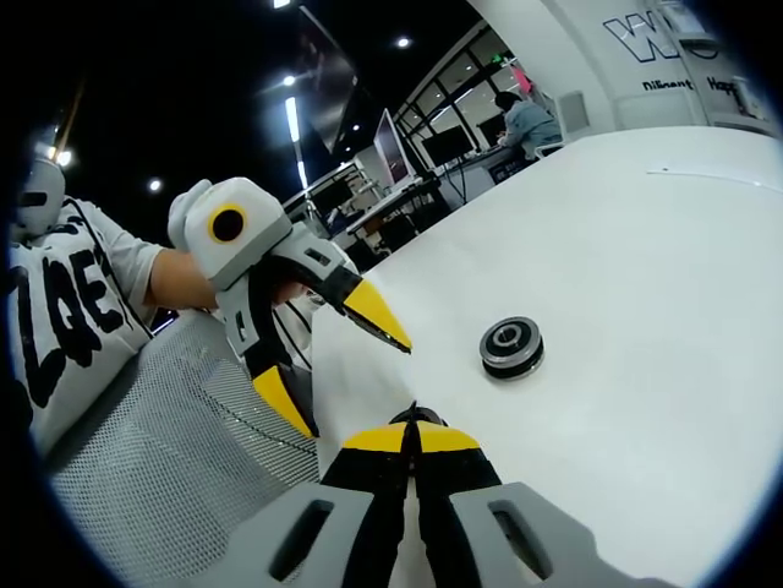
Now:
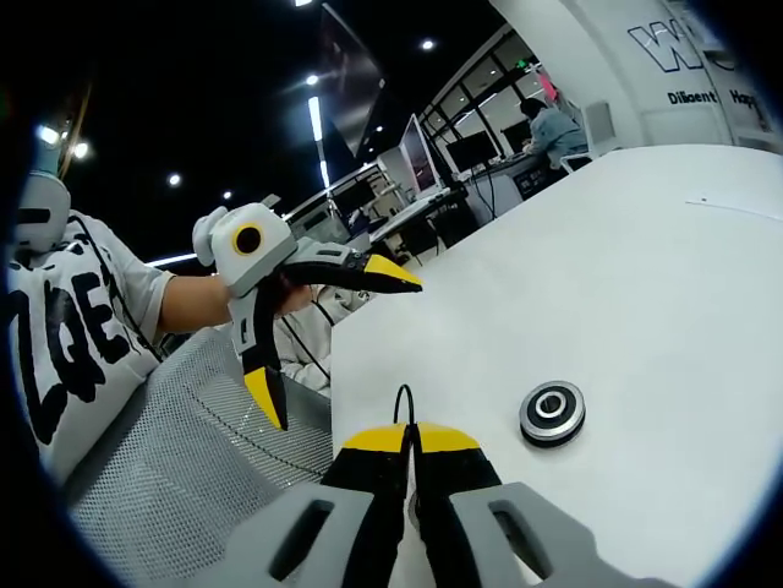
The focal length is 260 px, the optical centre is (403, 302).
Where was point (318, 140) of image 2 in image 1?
[295, 141]
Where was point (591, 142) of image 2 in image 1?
[564, 131]
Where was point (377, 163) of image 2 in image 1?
[354, 162]
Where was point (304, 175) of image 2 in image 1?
[282, 177]
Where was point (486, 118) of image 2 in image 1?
[462, 113]
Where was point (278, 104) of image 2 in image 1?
[256, 105]
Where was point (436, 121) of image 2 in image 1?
[412, 119]
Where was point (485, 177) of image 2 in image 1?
[460, 169]
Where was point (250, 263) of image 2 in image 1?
moved
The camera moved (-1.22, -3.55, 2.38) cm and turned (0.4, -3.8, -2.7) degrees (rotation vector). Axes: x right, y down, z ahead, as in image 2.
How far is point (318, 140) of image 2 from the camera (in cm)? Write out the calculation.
Same point in image 1: (295, 141)
Lens distortion: too large to triangulate
Estimated depth ~ 296.8 cm
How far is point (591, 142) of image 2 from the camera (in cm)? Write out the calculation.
Same point in image 1: (564, 131)
Lens distortion: too large to triangulate
Estimated depth ~ 112.5 cm
